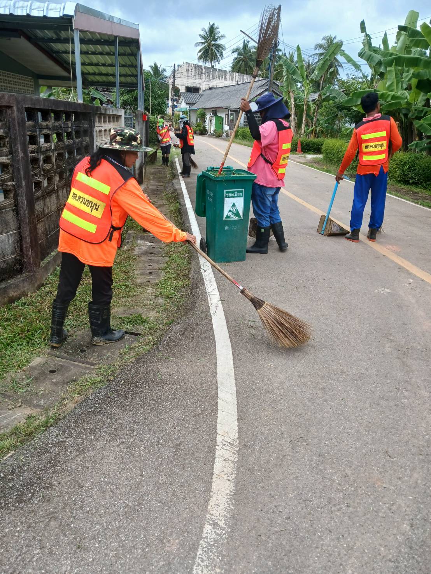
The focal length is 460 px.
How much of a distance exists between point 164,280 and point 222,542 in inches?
151

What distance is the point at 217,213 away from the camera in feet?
19.1

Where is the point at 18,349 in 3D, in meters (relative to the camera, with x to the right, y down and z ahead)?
(-1.66, 0.53, 3.85)

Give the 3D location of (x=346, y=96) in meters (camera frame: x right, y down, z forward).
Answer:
(5.39, -7.85, 18.86)

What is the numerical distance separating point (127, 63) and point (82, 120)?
979cm

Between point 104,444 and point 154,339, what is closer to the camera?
point 104,444

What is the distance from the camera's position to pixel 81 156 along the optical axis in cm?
696

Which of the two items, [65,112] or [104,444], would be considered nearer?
[104,444]

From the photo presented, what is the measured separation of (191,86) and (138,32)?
70360 mm

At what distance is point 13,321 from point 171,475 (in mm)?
2440

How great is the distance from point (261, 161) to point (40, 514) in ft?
16.8

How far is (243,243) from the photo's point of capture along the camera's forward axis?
621 cm

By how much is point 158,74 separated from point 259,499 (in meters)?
78.9

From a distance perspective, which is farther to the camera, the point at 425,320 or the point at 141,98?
the point at 141,98

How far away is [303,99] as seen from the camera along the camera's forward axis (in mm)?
28391

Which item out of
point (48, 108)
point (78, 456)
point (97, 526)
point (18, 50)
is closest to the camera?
point (97, 526)

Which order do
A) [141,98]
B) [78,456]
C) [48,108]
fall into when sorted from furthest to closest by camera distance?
[141,98] → [48,108] → [78,456]

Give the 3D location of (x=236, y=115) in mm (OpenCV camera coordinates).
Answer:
(2181, -17688, 47000)

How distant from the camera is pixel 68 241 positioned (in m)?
3.73

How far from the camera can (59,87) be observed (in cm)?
1850

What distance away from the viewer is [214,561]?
2.06 metres

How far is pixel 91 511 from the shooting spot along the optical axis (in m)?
2.29

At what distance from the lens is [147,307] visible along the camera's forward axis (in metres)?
4.90
